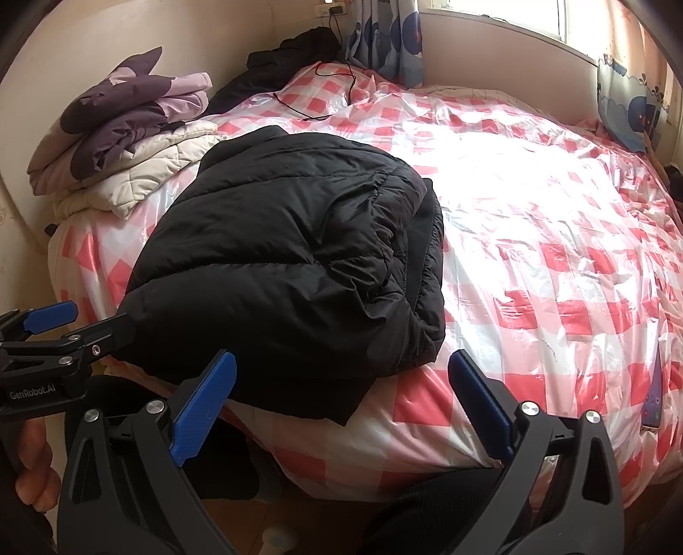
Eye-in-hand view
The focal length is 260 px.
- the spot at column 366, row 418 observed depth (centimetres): 20.4
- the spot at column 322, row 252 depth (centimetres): 17.3
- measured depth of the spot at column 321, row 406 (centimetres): 19.2
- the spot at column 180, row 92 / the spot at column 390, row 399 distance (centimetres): 55.9
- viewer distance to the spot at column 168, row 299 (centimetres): 14.5
